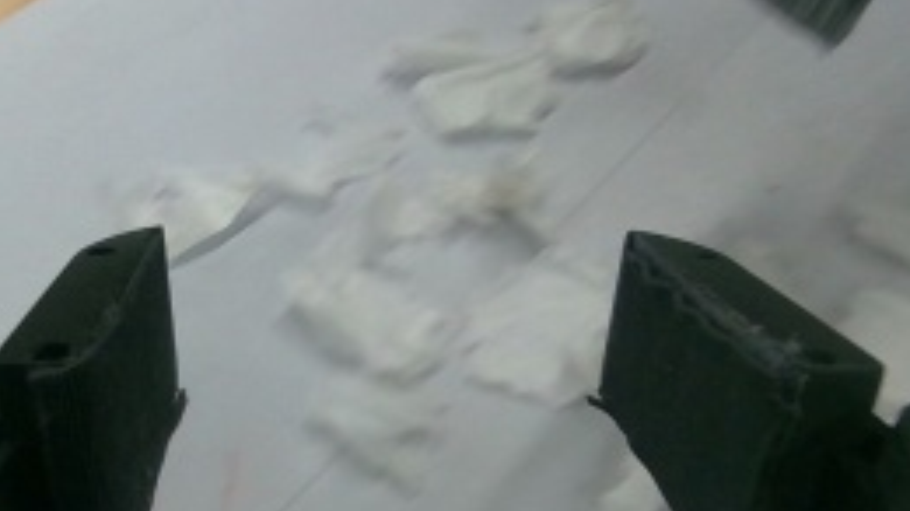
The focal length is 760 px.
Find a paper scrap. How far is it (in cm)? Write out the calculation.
Pixel: (369, 323)
Edges: (284, 279), (444, 359)
Apparent size = √((444 − 284)² + (359 − 279)²) = 179 px
Actual size ≈ 6.2 cm
Distance = focal length × actual size / apparent size = 760 × 6.2 / 179 = 26.3 cm
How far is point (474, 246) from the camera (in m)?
0.260
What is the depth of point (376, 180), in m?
0.284
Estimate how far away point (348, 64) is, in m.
0.326
